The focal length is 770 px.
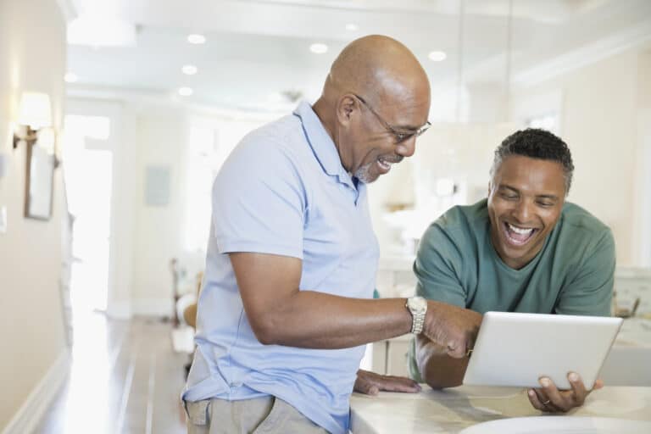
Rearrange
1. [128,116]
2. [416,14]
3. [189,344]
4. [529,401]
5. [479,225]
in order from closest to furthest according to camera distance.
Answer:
[529,401] → [479,225] → [416,14] → [189,344] → [128,116]

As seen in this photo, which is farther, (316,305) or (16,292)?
(16,292)

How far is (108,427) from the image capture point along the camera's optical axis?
4.42 m

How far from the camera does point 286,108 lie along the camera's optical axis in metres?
10.7

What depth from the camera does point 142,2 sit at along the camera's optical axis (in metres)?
5.31

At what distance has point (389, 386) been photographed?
154 centimetres

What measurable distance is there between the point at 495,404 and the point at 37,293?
375 centimetres

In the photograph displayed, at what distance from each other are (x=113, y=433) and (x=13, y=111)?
6.02ft

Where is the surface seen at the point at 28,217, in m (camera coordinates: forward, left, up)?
(4.22, 1.63, 0.00)

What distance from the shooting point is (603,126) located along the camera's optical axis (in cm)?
680

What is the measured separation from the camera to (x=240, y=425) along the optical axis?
1.30 metres

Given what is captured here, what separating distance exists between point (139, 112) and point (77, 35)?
11.1 ft

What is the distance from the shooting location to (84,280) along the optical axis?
999 centimetres

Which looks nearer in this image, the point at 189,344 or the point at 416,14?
the point at 416,14

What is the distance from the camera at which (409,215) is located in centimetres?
808

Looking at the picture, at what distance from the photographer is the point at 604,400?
1.54 metres

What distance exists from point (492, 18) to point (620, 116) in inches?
66.2

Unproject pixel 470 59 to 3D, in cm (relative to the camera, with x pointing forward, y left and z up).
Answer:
(730, -138, 149)

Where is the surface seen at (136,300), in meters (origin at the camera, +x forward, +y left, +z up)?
(10.30, 2.53, -1.12)

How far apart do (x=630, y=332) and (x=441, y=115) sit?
7.51 meters

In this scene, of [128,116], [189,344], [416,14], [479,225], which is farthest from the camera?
[128,116]

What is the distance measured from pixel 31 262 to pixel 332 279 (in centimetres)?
353

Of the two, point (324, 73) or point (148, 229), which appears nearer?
point (324, 73)
